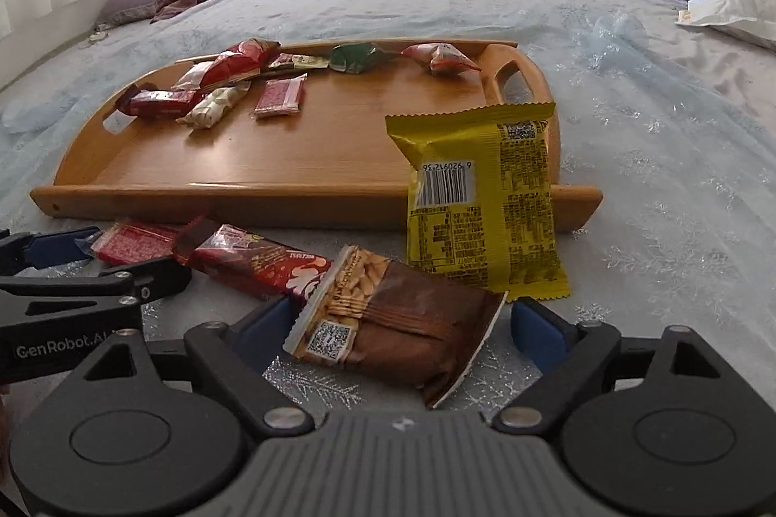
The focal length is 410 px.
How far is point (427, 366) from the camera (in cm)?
12.7
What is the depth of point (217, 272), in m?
0.161
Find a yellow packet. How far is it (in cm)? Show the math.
Location: (480, 201)
Edges: (407, 210), (552, 199)
Span in the image = sqrt((552 - 407)^2 + (210 - 199)^2) = 145 px
Real span ≈ 6.1 cm
Distance from the camera = focal length * real span / span in the image = 410 * 6.1 / 145 = 17.2 cm
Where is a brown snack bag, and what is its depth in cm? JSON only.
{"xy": [393, 320], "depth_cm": 13.8}
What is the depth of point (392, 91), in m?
0.310
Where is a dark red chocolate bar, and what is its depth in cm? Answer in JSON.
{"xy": [258, 263], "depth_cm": 15.2}
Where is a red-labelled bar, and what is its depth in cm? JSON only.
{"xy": [133, 241], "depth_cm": 18.3}
